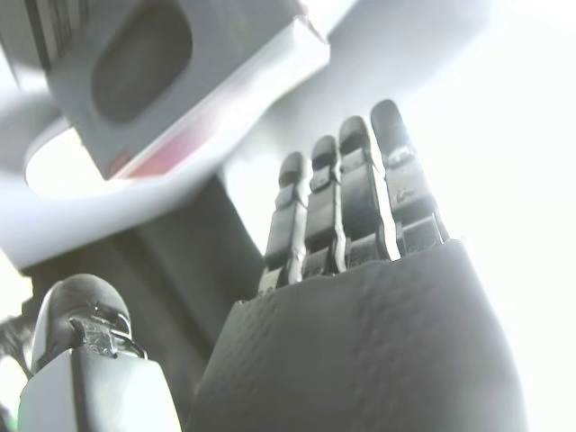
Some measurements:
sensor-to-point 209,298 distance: 91.9 cm
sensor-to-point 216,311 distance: 91.8 cm
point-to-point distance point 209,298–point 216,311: 4.7 cm
